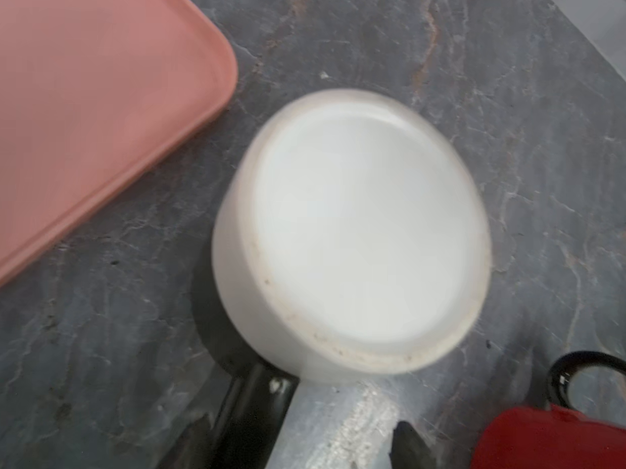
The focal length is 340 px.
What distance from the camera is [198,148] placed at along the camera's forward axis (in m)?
0.182

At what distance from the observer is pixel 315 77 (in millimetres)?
222

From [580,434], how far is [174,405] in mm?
183

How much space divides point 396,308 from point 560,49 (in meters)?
0.373

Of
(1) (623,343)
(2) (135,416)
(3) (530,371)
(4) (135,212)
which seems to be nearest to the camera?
(2) (135,416)

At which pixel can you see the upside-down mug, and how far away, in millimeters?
[357,225], 83 millimeters

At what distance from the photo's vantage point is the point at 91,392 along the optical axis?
0.136 metres

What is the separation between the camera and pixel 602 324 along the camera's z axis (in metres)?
0.243

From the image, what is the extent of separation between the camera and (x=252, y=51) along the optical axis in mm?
211

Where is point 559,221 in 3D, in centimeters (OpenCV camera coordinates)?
(18.3, -0.9, 25.9)

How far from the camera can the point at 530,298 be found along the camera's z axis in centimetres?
22.9

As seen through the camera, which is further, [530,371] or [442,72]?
[442,72]

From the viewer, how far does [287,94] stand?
0.691 feet

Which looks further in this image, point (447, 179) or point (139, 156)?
point (139, 156)

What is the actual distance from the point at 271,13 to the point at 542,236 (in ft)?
0.780

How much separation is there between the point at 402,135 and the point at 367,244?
3.1 centimetres

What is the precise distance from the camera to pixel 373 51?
246 mm

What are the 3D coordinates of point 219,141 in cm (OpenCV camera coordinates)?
(-5.2, -4.8, 18.7)
